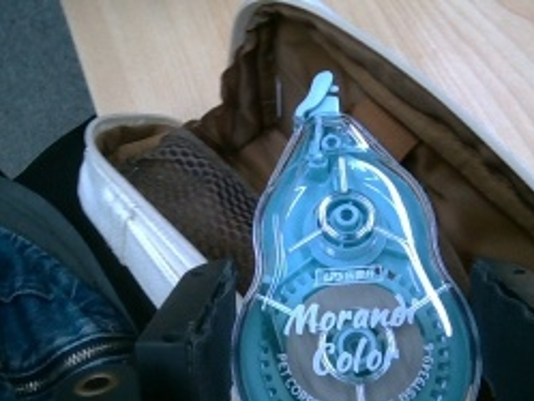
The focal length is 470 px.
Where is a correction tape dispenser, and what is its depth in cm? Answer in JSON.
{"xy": [359, 359], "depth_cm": 8.9}
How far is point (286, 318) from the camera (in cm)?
9.3
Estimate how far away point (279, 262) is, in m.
0.096
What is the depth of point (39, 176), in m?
0.368
